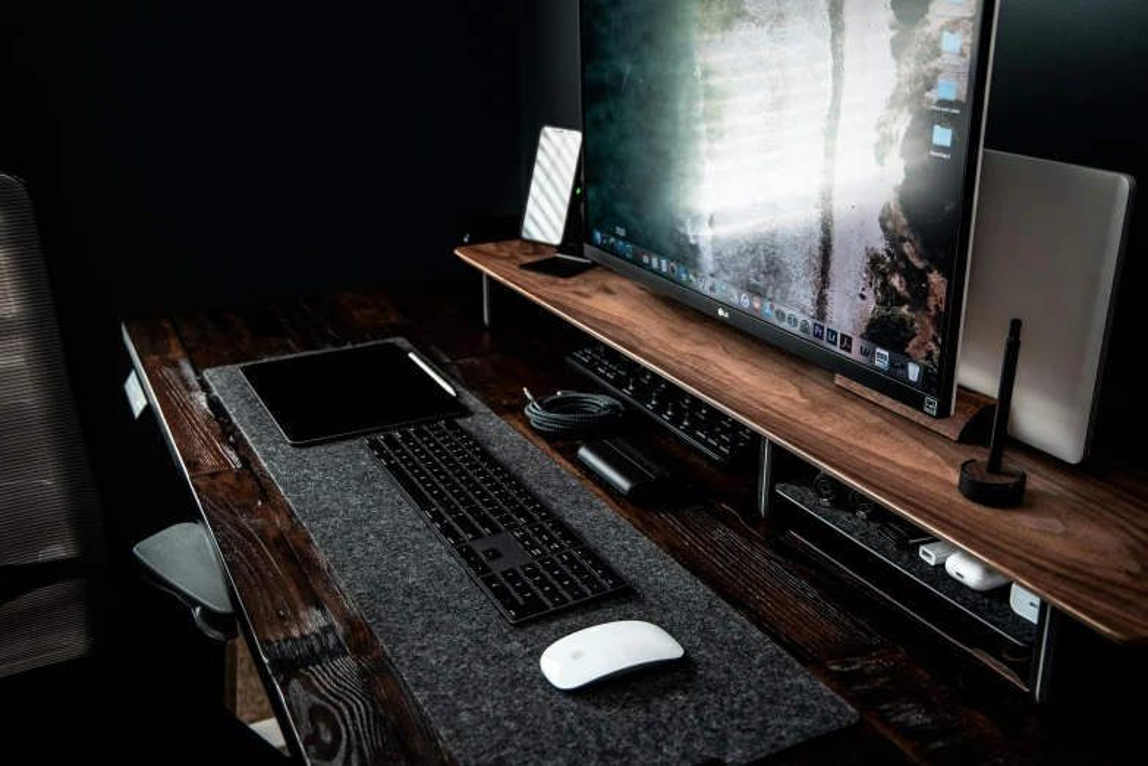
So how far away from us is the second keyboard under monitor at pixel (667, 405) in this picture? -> 1.83m
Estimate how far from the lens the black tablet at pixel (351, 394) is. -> 1.97m
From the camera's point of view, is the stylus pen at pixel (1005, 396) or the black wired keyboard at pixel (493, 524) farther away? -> The black wired keyboard
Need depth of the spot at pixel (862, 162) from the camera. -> 1.51m
